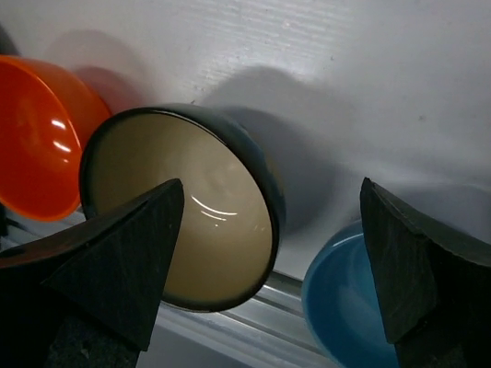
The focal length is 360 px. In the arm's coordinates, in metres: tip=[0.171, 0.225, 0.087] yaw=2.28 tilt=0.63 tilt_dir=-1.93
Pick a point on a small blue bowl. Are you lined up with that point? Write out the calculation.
Small blue bowl: at (340, 299)
Spot straight below the gripper: (319, 133)
Gap right in the image ≈ 0.022 m
Gap up in the image ≈ -0.105 m
Image right, in the arm's axes = (cos(yaw), sin(yaw)) = (cos(2.28), sin(2.28)) = (-0.651, 0.759)
Image up, in the arm's axes = (-sin(yaw), cos(yaw)) = (-0.759, -0.651)
Move = gap right × image right + gap up × image up = 0.022 × (-0.651, 0.759) + (-0.105) × (-0.759, -0.651) = (0.065, 0.085) m
Target = tip + move = (0.171, 0.225) + (0.065, 0.085) = (0.236, 0.310) m
Length of the move = √(0.065² + 0.085²) = 0.107 m
Lined up (within 0.02 m)? 0.107 ≥ 0.02, so no
